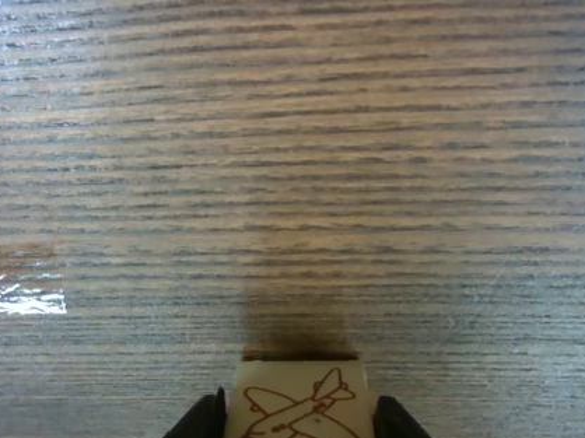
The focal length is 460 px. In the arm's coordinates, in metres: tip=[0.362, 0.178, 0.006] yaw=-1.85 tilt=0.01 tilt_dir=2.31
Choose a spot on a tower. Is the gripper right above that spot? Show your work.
Tower: at (302, 428)
Going straight down, the gripper lands at: (298, 417)
Offset right in the picture ≈ 0.001 m
Offset up in the picture ≈ 0.004 m
Picture right, in the arm's axes = (cos(yaw), sin(yaw)) = (cos(-1.85), sin(-1.85)) = (-0.276, -0.961)
Picture up, in the arm's axes = (-sin(yaw), cos(yaw)) = (0.961, -0.276)
Move = offset right * picture right + offset up * picture up = 0.001 * (-0.276, -0.961) + 0.004 * (0.961, -0.276) = (0.004, -0.002) m
Target = tip + move = (0.362, 0.178) + (0.004, -0.002) = (0.366, 0.176) m
Length of the move = sqrt(0.004^2 + (-0.002)^2) = 0.004 m
Lined up (within 0.02 m)? 0.004 < 0.02, so yes
